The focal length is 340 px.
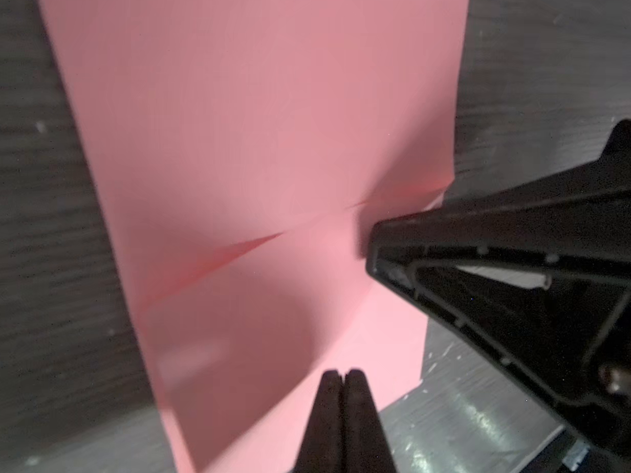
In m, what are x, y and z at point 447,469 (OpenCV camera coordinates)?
(0.083, 0.134, 0.224)

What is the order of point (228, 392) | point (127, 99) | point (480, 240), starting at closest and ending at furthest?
point (127, 99) < point (480, 240) < point (228, 392)

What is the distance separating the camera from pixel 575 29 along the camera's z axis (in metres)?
0.116

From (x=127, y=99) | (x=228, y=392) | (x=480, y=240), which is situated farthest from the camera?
(x=228, y=392)

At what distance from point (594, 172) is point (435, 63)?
0.050 metres

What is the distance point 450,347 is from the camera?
0.166 meters

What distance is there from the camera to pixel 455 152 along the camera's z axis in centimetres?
11.2

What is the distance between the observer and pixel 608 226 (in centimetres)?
7.2

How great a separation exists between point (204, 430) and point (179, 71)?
0.092 m

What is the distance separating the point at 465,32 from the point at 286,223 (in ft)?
0.241

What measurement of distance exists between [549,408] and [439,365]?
7.3 cm

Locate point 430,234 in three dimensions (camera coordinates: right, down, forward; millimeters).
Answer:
(32, -1, 92)

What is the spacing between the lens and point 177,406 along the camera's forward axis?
99 mm

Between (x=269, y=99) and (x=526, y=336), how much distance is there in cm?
9.3

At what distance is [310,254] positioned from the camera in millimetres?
100

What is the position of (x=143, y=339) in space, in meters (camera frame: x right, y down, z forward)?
(-0.040, 0.022, 0.087)

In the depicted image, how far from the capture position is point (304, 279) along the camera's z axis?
0.103 meters

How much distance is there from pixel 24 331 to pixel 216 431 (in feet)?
0.191

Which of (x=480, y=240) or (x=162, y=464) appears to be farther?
(x=162, y=464)

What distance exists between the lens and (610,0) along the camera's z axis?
0.119 meters

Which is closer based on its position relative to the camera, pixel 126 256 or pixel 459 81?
pixel 126 256

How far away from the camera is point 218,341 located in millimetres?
97
